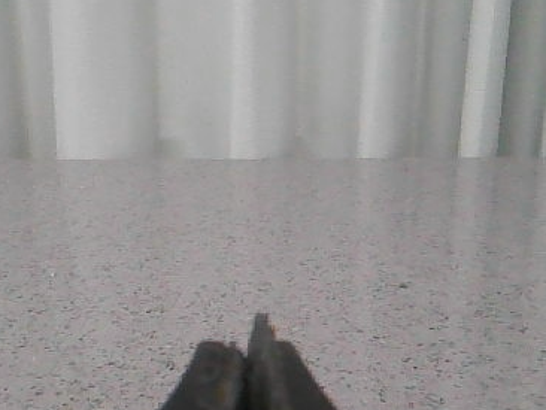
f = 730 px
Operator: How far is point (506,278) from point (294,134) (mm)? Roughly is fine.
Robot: 344
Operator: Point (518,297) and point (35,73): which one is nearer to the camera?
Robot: point (518,297)
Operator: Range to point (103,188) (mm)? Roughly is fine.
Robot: 637
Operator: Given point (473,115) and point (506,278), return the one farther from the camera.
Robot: point (473,115)
